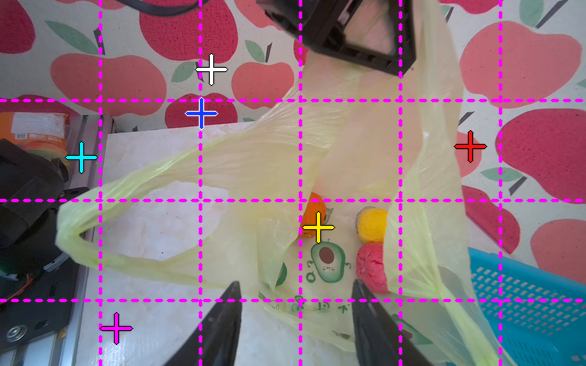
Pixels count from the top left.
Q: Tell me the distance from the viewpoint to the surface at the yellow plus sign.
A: 339 millimetres
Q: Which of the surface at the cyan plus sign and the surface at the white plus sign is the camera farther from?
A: The surface at the white plus sign
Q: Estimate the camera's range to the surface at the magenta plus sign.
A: 237 millimetres
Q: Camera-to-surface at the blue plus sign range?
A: 564 millimetres
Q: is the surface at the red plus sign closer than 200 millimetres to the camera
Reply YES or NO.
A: NO
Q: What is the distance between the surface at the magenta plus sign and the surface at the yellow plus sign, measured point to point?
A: 279 millimetres
